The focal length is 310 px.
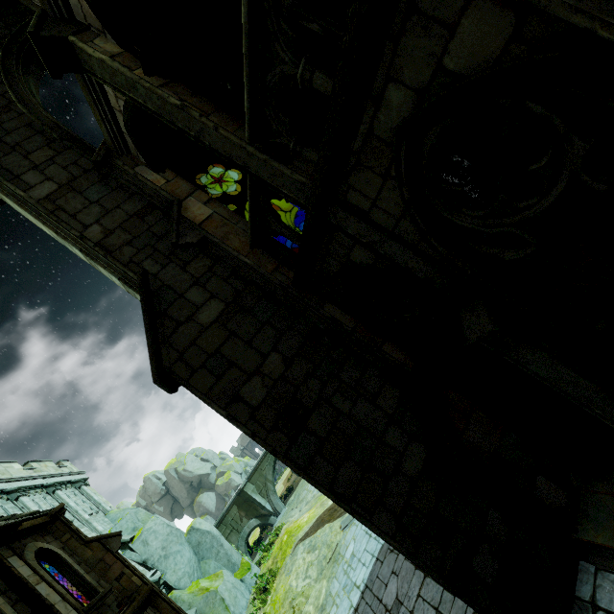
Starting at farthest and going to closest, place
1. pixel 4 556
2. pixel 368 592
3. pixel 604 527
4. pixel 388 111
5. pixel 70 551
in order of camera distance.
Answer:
pixel 368 592 > pixel 70 551 > pixel 4 556 > pixel 604 527 > pixel 388 111

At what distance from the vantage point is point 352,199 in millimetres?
4008

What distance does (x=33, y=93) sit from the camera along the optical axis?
8.02 metres

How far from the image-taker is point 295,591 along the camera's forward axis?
1434 cm

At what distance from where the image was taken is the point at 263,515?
97.6 ft

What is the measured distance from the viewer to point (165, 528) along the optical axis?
64.0 ft

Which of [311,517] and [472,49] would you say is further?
[311,517]

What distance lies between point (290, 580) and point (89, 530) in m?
12.2

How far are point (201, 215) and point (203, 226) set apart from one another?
0.33m

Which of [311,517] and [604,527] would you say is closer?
[604,527]

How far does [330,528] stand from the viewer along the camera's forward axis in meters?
15.6

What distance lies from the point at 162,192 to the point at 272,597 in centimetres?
1924

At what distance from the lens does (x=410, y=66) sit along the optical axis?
8.57 ft

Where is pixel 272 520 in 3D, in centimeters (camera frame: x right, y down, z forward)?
(-329, 2061, 2964)

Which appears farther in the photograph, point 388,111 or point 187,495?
point 187,495

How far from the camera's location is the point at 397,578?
8961mm

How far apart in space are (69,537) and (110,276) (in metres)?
7.94

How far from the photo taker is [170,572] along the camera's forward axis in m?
17.8

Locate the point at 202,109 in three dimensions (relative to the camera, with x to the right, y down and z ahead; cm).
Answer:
(-154, -291, 454)

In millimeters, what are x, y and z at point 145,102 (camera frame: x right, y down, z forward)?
(-2596, -3289, 4930)

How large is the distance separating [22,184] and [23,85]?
3.61 m

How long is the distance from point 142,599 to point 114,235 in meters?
9.21

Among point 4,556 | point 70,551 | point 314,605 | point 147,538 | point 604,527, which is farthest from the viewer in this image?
point 147,538
